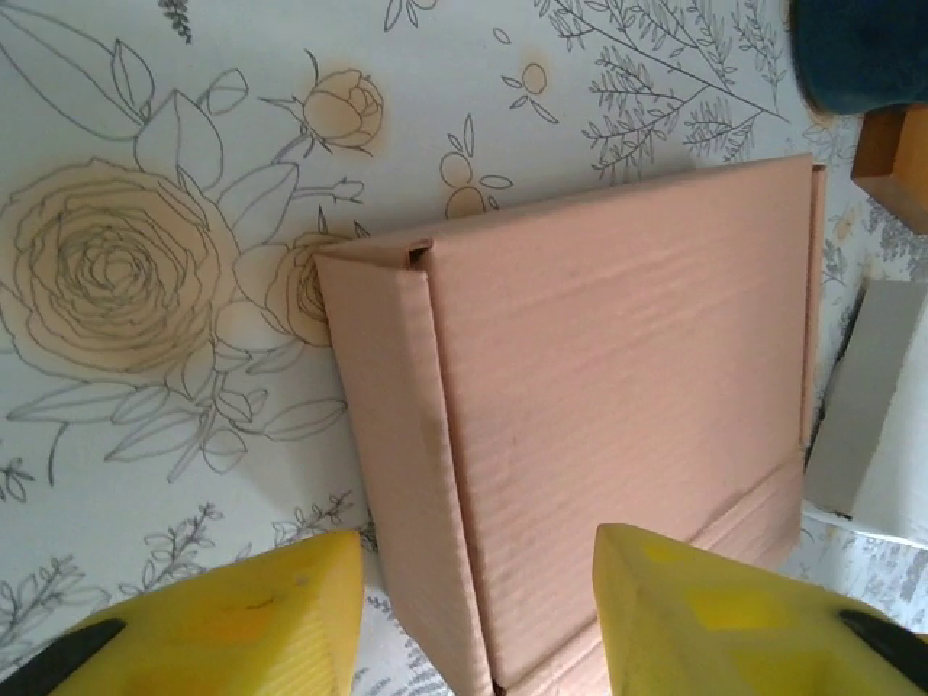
pointing at the box at pixel 574,363: required horizontal and vertical move
Use centimetres. A rough figure will do.
Answer:
2 right, 2 up
I'd like the distance from the camera to the box at pixel 574,363. Use centimetres. A rough figure will do. Just the number.
Answer:
12
